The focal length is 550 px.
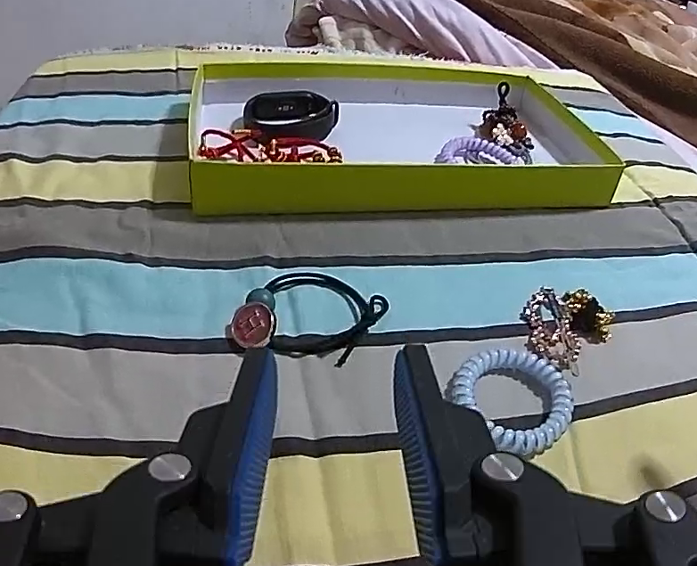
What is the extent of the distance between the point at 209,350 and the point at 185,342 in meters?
0.011

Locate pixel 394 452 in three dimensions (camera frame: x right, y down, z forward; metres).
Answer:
(0.017, 0.065, 0.201)

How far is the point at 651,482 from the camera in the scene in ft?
0.638

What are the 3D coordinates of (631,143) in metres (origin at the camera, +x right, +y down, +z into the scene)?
(0.253, -0.118, 0.429)

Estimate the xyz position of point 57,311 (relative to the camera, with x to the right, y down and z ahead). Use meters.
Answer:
(-0.132, 0.016, 0.225)

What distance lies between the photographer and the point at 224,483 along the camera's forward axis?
77mm

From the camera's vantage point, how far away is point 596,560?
69 mm

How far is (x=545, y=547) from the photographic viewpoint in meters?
0.064

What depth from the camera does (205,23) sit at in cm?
128.1

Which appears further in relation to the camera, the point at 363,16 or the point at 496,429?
the point at 363,16

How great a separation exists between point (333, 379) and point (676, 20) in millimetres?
1530

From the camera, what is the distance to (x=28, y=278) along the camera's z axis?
0.235m

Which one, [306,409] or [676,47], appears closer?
[306,409]

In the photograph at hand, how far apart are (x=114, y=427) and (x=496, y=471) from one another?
159mm

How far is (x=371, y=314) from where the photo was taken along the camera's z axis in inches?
9.78

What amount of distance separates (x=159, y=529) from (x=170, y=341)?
0.539ft

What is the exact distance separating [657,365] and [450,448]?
211 mm

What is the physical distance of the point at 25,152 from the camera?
31.5 centimetres

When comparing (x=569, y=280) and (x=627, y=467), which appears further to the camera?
(x=569, y=280)

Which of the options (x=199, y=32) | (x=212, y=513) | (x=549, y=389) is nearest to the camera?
(x=212, y=513)

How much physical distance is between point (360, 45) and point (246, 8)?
0.772 m

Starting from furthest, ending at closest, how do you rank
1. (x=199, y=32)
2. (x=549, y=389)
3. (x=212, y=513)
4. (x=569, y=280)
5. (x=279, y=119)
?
(x=199, y=32), (x=279, y=119), (x=569, y=280), (x=549, y=389), (x=212, y=513)

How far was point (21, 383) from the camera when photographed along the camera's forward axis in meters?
0.194
